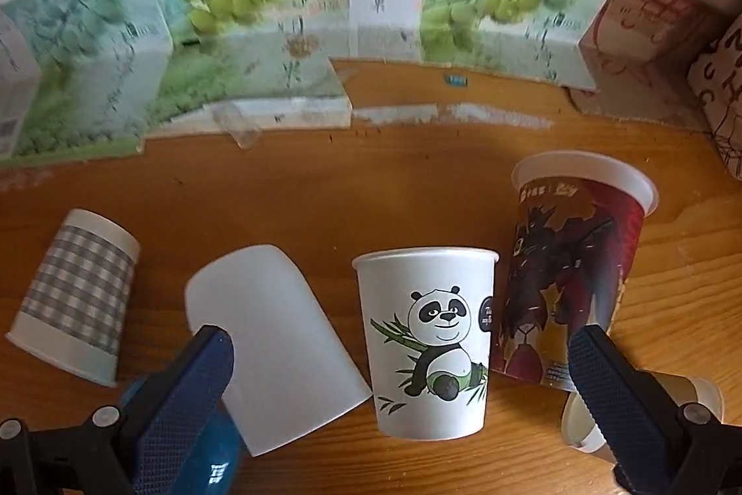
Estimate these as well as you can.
Question: In a 1x2 grid whose cells are indexed by increasing x, which cell contains the tall red printed cup seen at column 577, row 274, column 0 or column 1?
Answer: column 1

Question: Would shoving the tall red printed cup seen at column 577, row 274 rightward bring it closer to the middle of the picture?
Answer: no

Question: From the viewpoint of someone looking out from the camera, is the checked cup seen at column 79, row 303 on their right or left?
Answer: left

Question: To group a napkin with the checked cup seen at column 79, row 303, which side of the photo, left or right, should it be placed on?
Answer: left

